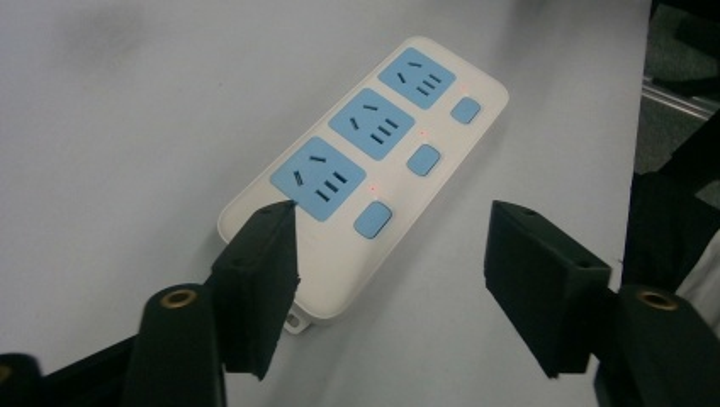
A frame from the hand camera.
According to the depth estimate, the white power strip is 17.9 centimetres from the camera.
